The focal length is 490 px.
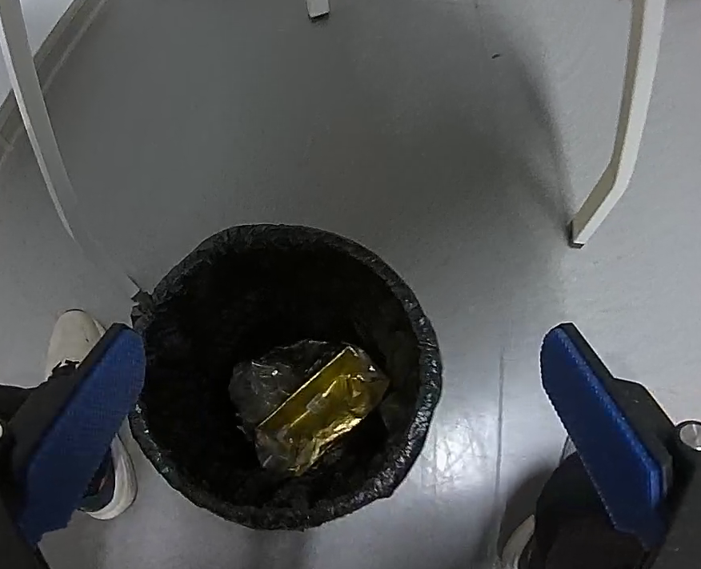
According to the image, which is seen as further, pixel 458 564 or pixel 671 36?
pixel 671 36

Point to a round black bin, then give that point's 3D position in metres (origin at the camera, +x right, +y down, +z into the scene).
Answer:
(288, 378), at (-0.072, 0.113, 0.575)

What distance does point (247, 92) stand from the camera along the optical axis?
828mm

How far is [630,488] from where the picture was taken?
74mm

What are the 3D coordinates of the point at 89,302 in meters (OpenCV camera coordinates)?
(-0.396, 0.042, 0.680)

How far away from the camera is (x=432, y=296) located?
2.204 feet

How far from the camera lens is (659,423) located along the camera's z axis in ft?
0.257

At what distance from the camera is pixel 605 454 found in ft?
0.279

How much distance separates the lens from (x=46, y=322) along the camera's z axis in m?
0.668

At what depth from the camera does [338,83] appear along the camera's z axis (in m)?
0.828

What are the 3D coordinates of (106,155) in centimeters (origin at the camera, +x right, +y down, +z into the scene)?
(-44.0, -21.7, 78.9)

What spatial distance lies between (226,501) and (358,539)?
276 millimetres

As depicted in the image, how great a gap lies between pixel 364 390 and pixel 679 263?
54.0 cm

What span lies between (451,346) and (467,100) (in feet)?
1.440

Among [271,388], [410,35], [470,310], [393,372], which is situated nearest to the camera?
[393,372]

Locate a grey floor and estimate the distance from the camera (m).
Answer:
(416, 122), 0.787 m

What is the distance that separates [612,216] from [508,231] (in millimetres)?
186

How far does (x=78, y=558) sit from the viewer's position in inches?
21.02

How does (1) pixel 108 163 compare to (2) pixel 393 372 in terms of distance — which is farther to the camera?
(1) pixel 108 163
